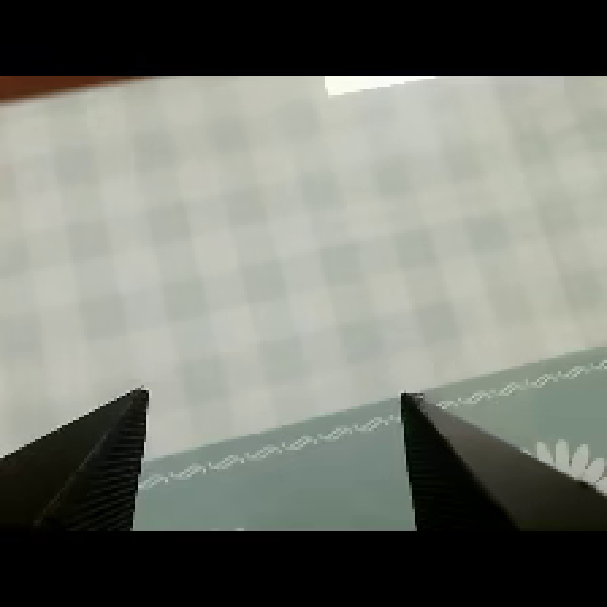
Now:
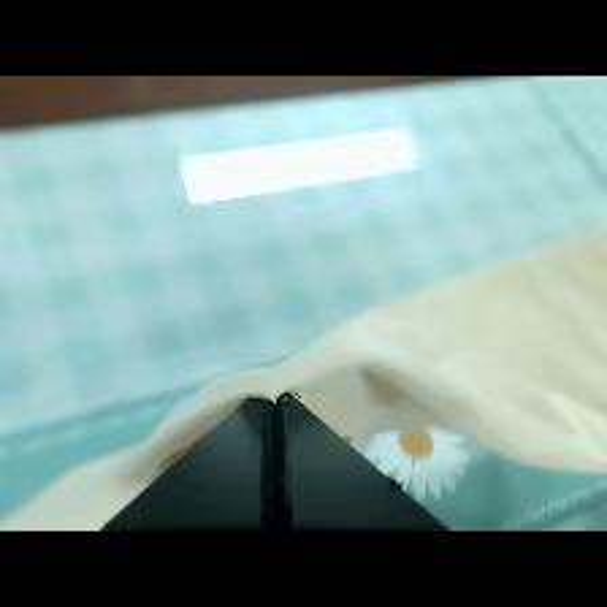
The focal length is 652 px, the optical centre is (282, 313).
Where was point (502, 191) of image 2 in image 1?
out of view
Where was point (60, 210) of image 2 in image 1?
[189, 204]
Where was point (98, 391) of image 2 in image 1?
[222, 419]
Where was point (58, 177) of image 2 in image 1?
[187, 164]
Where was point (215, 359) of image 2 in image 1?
[348, 386]
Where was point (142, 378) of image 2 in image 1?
[268, 405]
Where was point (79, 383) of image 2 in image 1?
[202, 409]
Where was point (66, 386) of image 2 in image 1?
[188, 411]
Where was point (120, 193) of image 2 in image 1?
[253, 183]
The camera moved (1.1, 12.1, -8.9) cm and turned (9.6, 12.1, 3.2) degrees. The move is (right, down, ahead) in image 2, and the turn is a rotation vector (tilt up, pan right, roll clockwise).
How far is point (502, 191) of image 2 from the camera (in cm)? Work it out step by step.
Match in image 1: out of view, so can't triangulate
Depth ~ 89.7 cm
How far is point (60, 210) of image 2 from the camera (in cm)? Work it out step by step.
Match in image 1: (189, 204)
Lens distortion: small
With the camera's turn undone = (189, 204) rotated by (-9.6, -12.1, -3.2) degrees = (41, 321)
Parallax in y = 321 - 210 = 111 px
Pixels from centre = 321 - 313 = 8 px
Depth = (focal length * move down - pixels from centre * move ahead) / parallax = (652 * 12.1 - 8 * (-8.9)) / 111 = (7889.2 - (-71.2)) / 111 = 7960.4 / 111 = 71.7 cm
